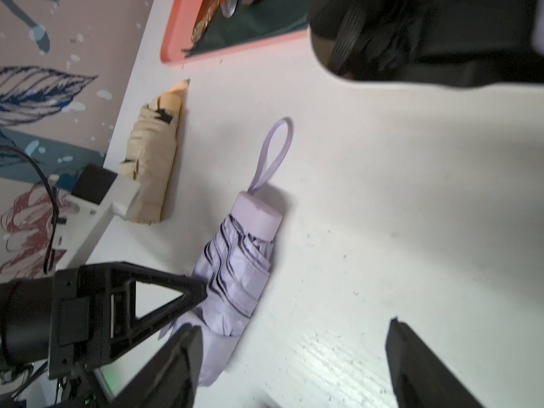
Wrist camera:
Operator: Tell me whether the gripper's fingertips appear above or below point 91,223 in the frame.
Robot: below
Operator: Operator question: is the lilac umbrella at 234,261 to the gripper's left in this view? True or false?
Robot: true
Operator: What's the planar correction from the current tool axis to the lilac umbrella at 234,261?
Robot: 5.1 centimetres to the left, 7.8 centimetres down
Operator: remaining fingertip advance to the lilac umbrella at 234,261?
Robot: 12.2 centimetres
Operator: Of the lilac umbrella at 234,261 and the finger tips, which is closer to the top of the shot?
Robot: the lilac umbrella at 234,261
